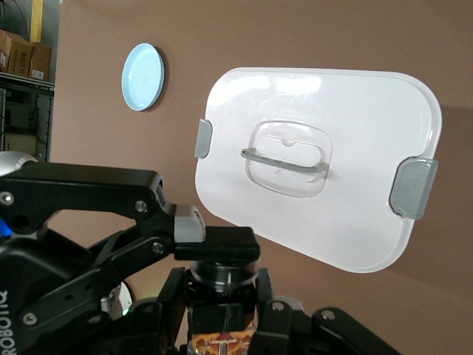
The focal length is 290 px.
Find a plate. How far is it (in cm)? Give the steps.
Location: (143, 68)
Endpoints: (143, 43), (143, 109)
Span in pixels = 109 - 43 = 66 px
Real span ≈ 18.1 cm
Depth = focal length * real span / span in pixels = 290 * 18.1 / 66 = 79.5 cm
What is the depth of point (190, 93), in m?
0.705
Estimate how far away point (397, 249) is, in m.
0.313
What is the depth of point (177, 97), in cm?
73.4
